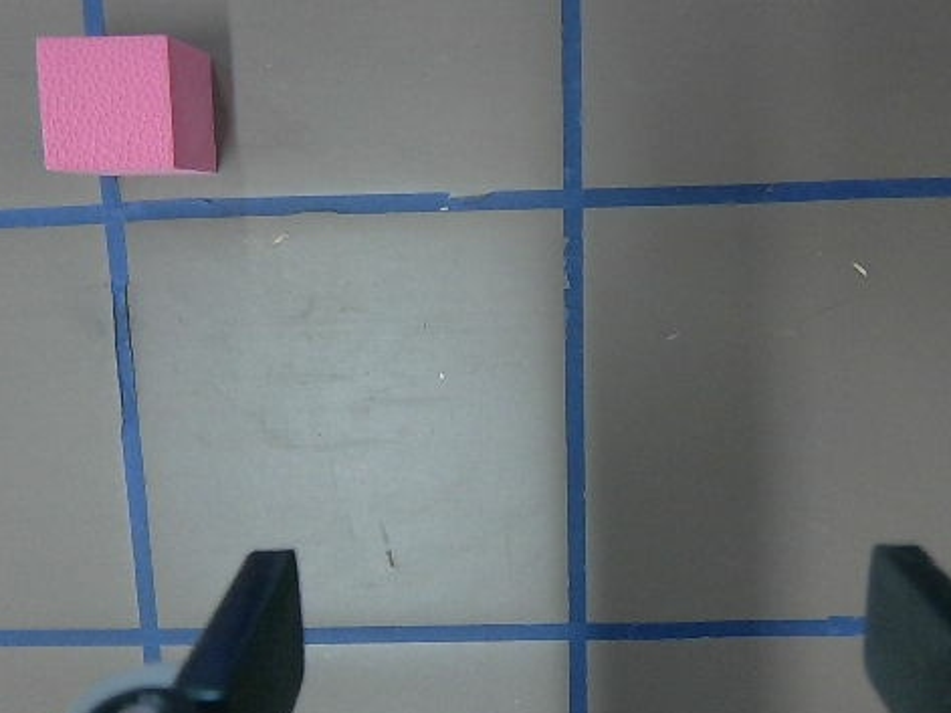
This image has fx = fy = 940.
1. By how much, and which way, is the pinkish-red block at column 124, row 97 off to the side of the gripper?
19.5 centimeters left
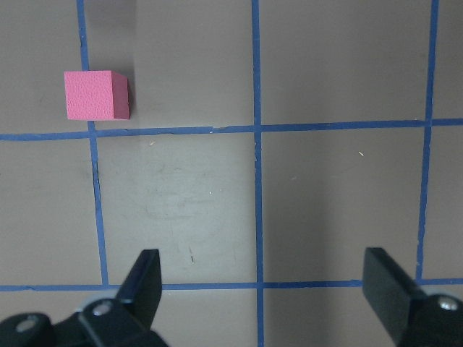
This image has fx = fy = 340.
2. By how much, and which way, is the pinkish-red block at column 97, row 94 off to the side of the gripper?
19.4 centimeters left
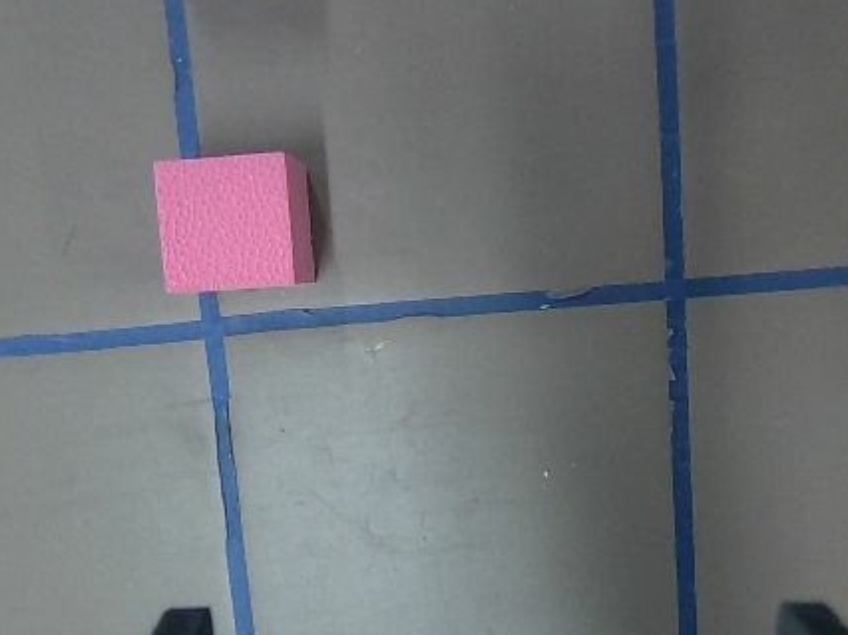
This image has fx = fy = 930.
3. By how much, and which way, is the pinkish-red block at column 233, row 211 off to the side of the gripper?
10.6 centimeters left
